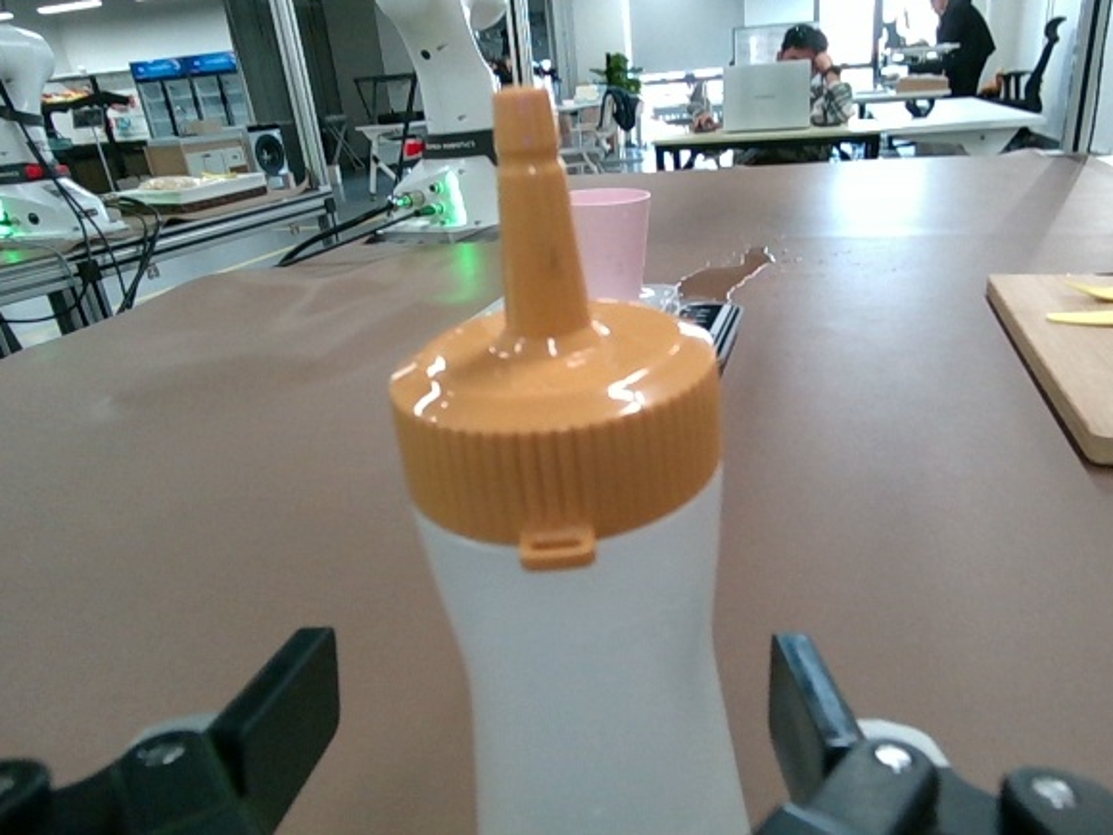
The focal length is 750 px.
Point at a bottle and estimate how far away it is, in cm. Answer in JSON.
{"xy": [559, 417], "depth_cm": 9.7}
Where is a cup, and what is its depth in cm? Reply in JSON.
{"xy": [611, 215], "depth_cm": 52.2}
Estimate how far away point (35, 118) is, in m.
1.428
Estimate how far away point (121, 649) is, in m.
0.300
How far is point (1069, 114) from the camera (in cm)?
153.3
